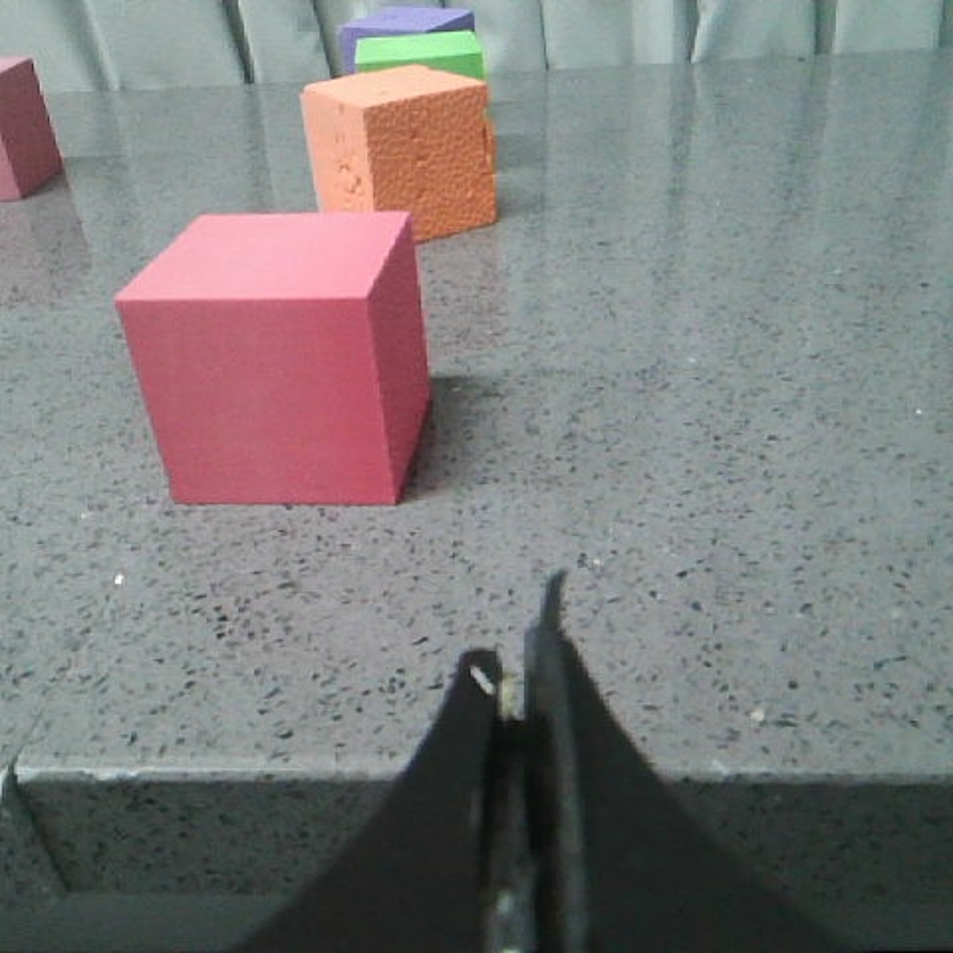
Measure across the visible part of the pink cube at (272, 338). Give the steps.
Real size: about 8.1 cm
Edges: (270, 216), (275, 502)
Apparent size = sqrt((275 - 270)^2 + (502 - 216)^2) = 286 px
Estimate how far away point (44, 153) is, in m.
0.542
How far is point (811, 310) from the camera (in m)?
0.345
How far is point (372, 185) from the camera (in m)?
0.405
